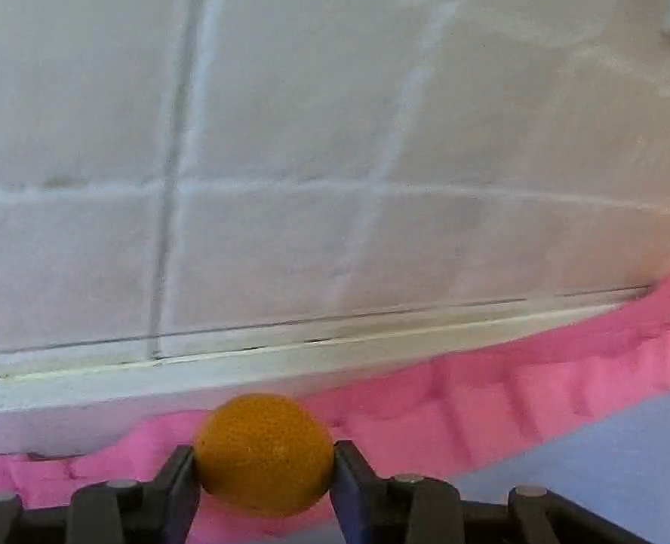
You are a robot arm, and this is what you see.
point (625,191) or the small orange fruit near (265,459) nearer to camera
the small orange fruit near (265,459)

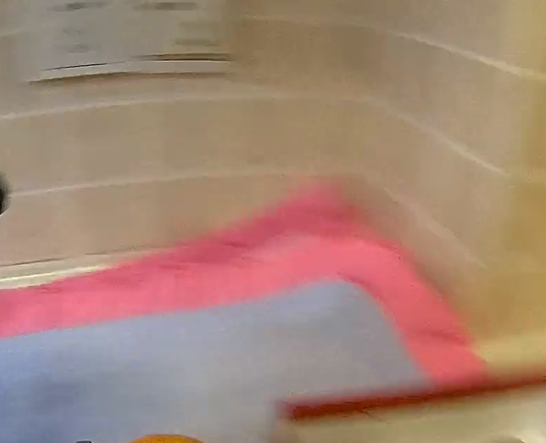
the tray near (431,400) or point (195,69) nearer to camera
the tray near (431,400)

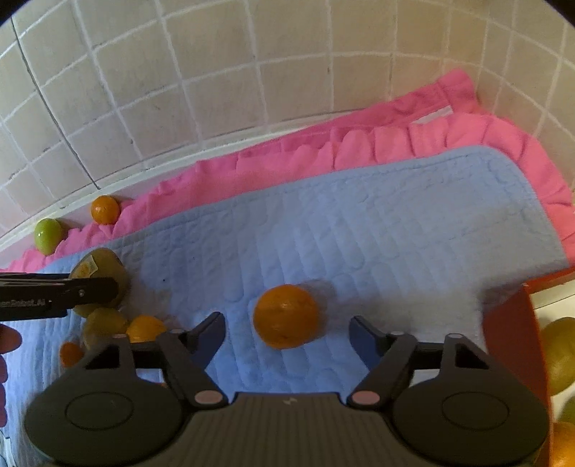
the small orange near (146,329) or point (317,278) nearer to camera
the small orange near (146,329)

